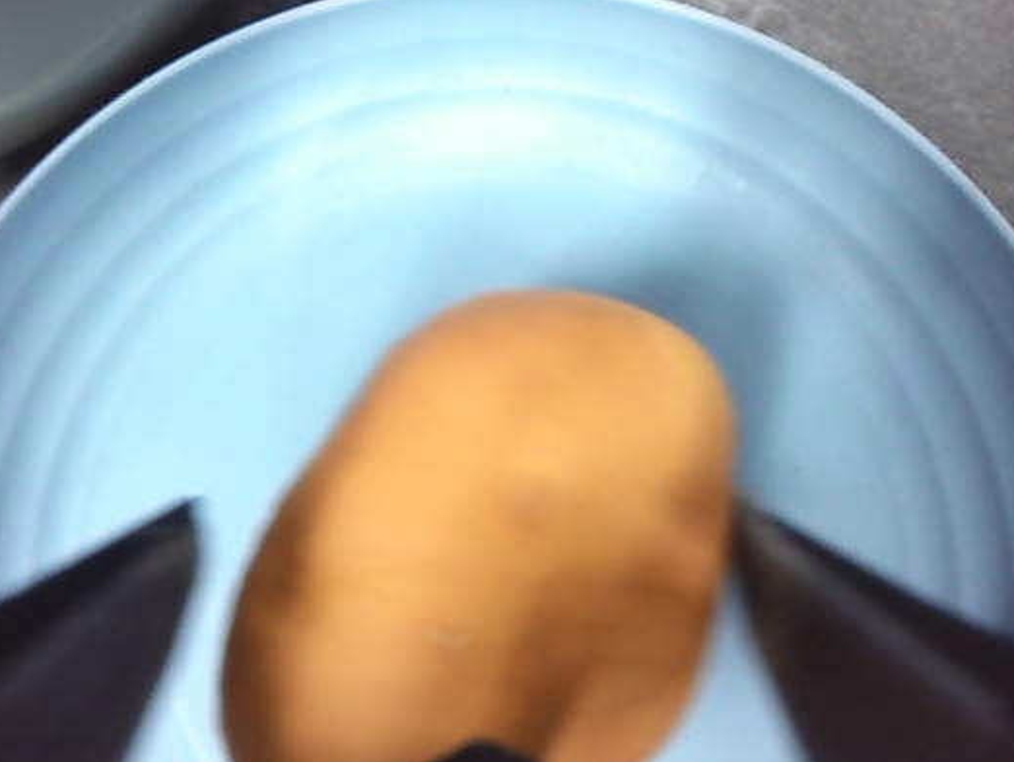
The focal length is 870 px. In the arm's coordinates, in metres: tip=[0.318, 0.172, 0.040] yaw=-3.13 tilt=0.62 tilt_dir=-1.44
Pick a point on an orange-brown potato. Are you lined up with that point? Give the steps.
Orange-brown potato: at (492, 529)
Spot straight below the gripper: (467, 520)
Gap right in the image ≈ 0.005 m
Gap up in the image ≈ -0.003 m
Image right, in the arm's axes = (cos(yaw), sin(yaw)) = (cos(-3.13), sin(-3.13)) = (-1.000, -0.012)
Image up, in the arm's axes = (-sin(yaw), cos(yaw)) = (0.012, -1.000)
Move = gap right × image right + gap up × image up = 0.005 × (-1.000, -0.012) + (-0.003) × (0.012, -1.000) = (-0.005, 0.003) m
Target = tip + move = (0.318, 0.172) + (-0.005, 0.003) = (0.313, 0.175) m
Distance to move = √((-0.005)² + 0.003²) = 0.006 m
Lined up (within 0.02 m)? 0.006 < 0.02, so yes
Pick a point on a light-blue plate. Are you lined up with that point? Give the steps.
Light-blue plate: at (412, 138)
Spot straight below the gripper: (467, 520)
Gap right in the image ≈ -0.012 m
Gap up in the image ≈ 0.072 m
Image right, in the arm's axes = (cos(yaw), sin(yaw)) = (cos(-3.13), sin(-3.13)) = (-1.000, -0.012)
Image up, in the arm's axes = (-sin(yaw), cos(yaw)) = (0.012, -1.000)
Move = gap right × image right + gap up × image up = -0.012 × (-1.000, -0.012) + 0.072 × (0.012, -1.000) = (0.013, -0.072) m
Target = tip + move = (0.318, 0.172) + (0.013, -0.072) = (0.331, 0.100) m
Distance to move = √(0.013² + (-0.072)²) = 0.073 m
Lined up (within 0.02 m)? 0.073 ≥ 0.02, so no
